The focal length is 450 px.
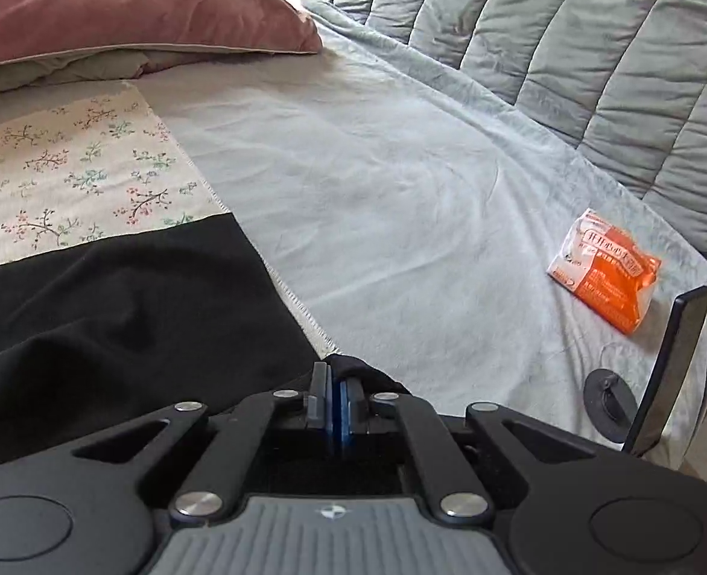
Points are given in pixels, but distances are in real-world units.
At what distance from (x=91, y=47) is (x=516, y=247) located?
0.626 meters

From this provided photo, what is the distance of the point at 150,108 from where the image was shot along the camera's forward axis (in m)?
0.476

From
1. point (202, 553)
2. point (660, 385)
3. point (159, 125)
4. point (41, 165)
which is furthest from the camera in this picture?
point (159, 125)

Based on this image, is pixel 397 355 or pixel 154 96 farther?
pixel 154 96

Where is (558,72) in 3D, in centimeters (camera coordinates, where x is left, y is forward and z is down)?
(-34.3, 62.1, -34.8)

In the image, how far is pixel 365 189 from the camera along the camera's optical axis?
1.559 ft

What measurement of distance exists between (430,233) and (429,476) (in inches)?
15.70

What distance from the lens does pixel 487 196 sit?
546 millimetres

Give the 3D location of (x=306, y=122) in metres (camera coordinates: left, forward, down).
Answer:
(0.060, 0.545, -0.210)

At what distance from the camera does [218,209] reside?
382 millimetres

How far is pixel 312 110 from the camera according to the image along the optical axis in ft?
1.916

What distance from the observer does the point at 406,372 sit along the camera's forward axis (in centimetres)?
31.8

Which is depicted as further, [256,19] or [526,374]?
[256,19]

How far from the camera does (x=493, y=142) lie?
2.201ft

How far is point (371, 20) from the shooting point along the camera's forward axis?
863mm

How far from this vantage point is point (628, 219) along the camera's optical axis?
55.1 centimetres

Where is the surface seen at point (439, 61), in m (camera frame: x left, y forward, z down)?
(-0.170, 0.776, -0.431)

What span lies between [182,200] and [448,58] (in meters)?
0.627

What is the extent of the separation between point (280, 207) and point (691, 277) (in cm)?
54.2

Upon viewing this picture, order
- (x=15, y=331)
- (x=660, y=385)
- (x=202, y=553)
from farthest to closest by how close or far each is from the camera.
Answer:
(x=660, y=385) → (x=15, y=331) → (x=202, y=553)

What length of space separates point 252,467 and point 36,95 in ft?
2.026

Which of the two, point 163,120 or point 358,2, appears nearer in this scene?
point 163,120

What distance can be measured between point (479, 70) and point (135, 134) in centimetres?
60.5
